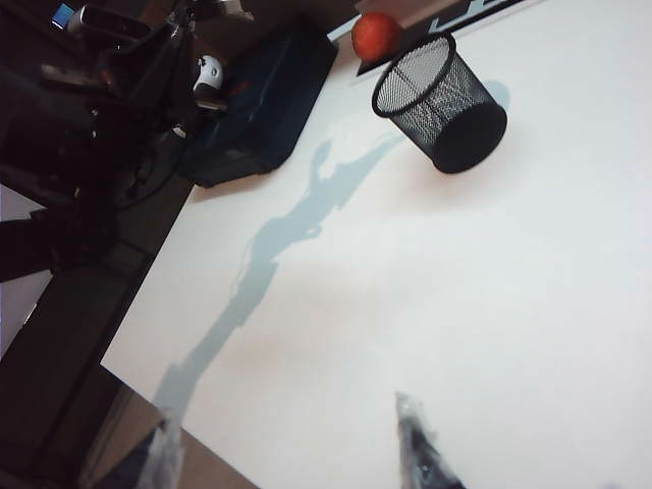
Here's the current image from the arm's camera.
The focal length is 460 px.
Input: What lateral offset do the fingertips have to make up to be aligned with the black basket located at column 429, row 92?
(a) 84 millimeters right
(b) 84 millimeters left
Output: (a)
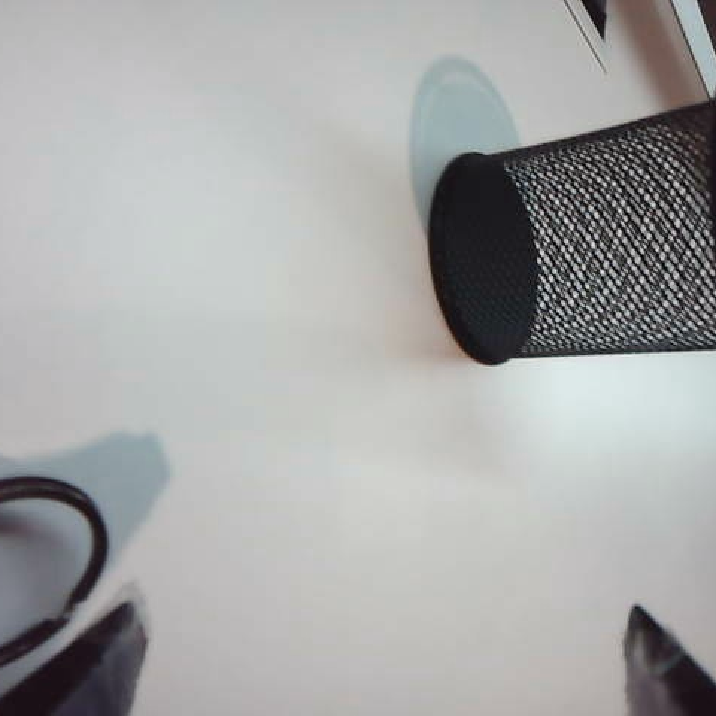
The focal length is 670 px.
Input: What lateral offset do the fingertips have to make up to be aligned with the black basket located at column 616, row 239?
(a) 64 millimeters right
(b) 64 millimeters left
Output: (a)
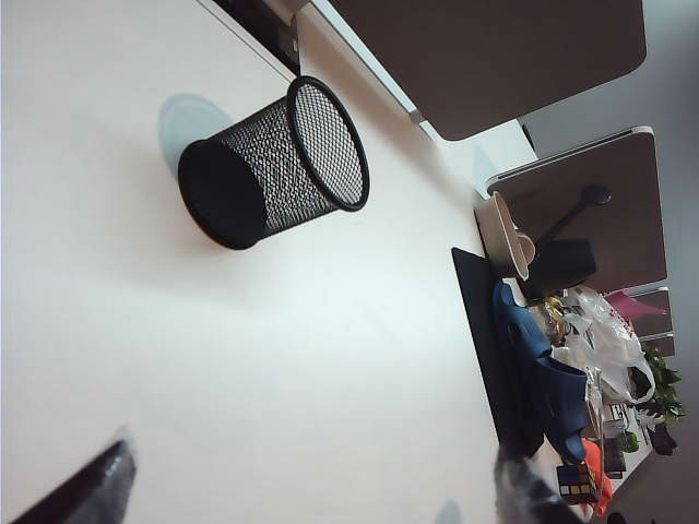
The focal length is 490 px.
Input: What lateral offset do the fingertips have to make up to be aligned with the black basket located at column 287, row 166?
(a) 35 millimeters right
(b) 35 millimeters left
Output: (b)
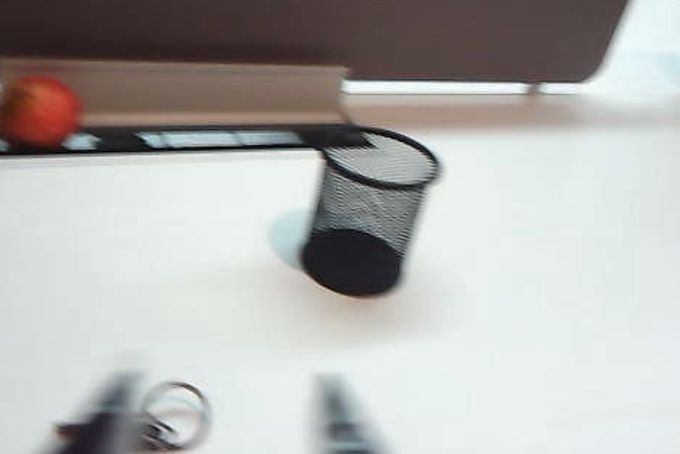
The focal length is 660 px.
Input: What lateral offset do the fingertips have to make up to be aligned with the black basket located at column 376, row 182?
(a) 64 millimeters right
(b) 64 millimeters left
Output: (a)
